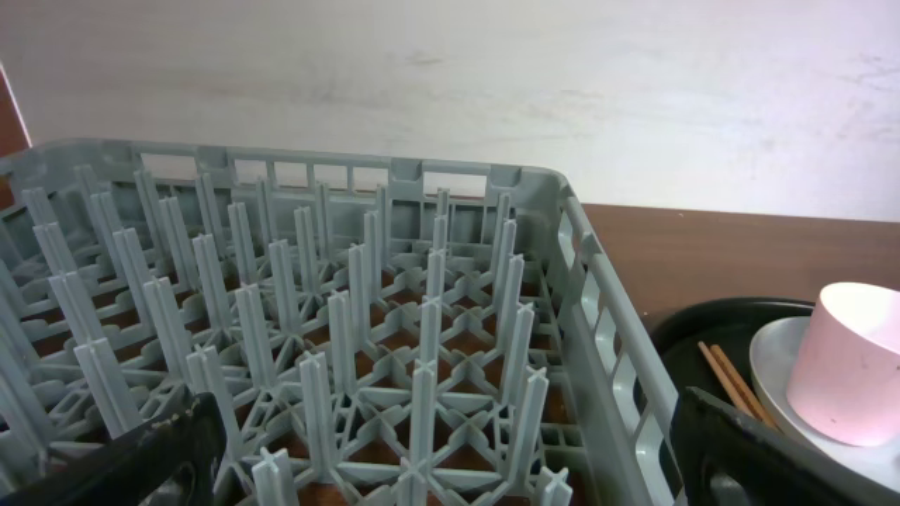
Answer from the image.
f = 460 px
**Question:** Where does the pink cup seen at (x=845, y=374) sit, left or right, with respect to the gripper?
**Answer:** Right.

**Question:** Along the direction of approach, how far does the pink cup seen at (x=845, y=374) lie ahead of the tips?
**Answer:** The pink cup seen at (x=845, y=374) is 14.8 cm ahead.

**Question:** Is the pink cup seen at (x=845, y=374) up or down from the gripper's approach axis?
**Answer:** To aim directly at the pink cup seen at (x=845, y=374), the end effector must shift, in its own frame, down.

